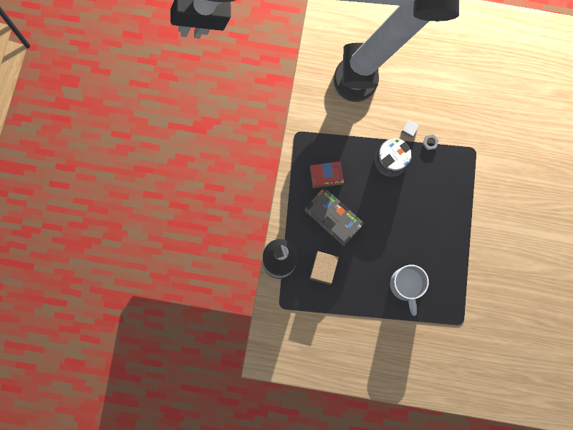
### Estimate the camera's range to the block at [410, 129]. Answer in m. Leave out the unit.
2.76

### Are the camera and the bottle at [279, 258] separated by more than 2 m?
Yes

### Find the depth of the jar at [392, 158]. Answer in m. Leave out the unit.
2.68

